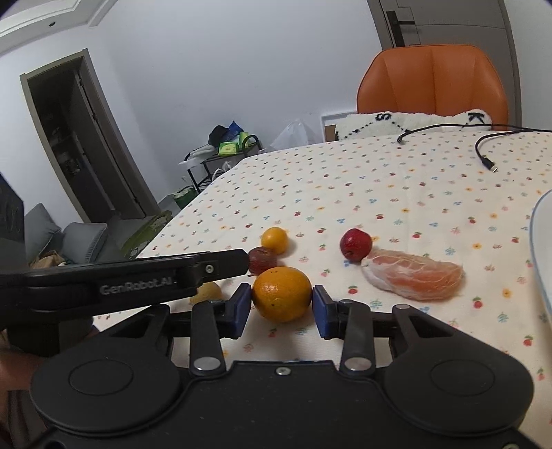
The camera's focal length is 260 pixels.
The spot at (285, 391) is 88 millimetres above the table.
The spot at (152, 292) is 84 millimetres above the table.
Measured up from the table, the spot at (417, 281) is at 18 millimetres.
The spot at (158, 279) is 85 millimetres above the table.
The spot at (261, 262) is 16 millimetres above the table.
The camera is 143 millimetres above the table.
